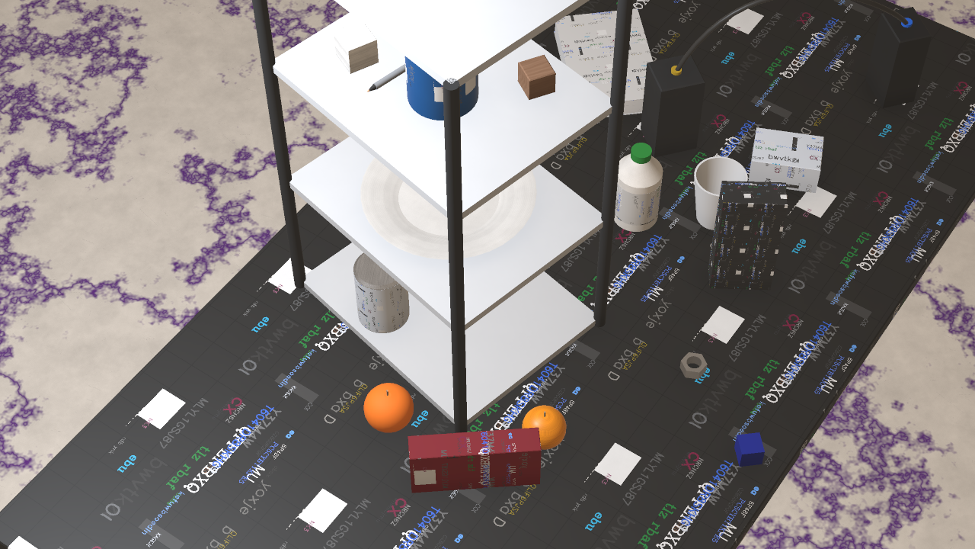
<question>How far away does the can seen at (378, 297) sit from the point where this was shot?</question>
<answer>2.36 m</answer>
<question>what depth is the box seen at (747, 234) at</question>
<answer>2.39 m</answer>
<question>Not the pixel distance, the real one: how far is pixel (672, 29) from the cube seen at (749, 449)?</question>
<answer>0.84 m</answer>
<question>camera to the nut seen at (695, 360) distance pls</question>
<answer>2.41 m</answer>
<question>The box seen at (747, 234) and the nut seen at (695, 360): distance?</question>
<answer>0.19 m</answer>
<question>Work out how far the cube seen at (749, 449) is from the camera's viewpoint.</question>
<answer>2.29 m</answer>
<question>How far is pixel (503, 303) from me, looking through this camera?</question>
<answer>2.46 m</answer>
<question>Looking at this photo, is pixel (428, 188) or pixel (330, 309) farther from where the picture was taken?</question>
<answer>Pixel (330, 309)</answer>
